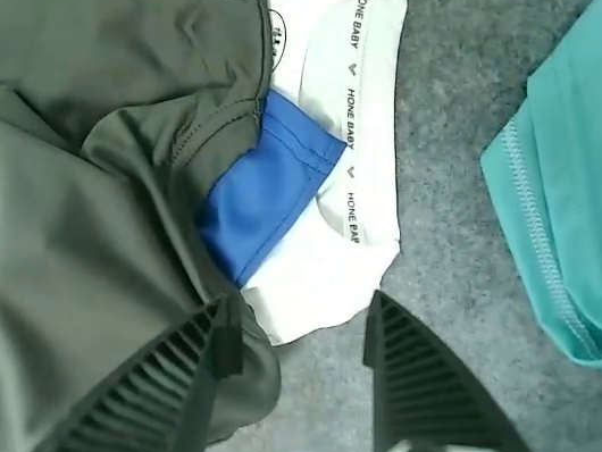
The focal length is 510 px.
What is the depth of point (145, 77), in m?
0.253
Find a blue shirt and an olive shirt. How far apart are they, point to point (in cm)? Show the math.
Blue shirt: at (267, 192), depth ≈ 24.3 cm
Olive shirt: at (47, 200), depth ≈ 21.1 cm
Difference in the image plane ≈ 9.0 cm
Depth difference = 24.3 - 21.1 = 3.2 cm
Total distance = √(difference in the image plane² + depth difference²) = √(9.0² + 3.2²) = 9.6 cm
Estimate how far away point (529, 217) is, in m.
0.238
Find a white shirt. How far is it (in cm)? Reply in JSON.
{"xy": [347, 119], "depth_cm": 24.2}
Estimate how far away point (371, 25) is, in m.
0.239
